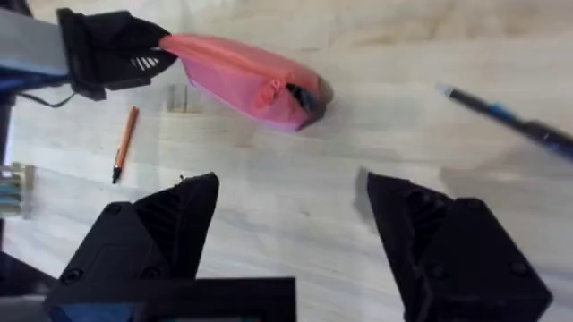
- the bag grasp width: 81 mm
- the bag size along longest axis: 227 mm
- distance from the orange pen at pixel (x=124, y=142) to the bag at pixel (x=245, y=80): 333 mm
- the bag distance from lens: 368 mm
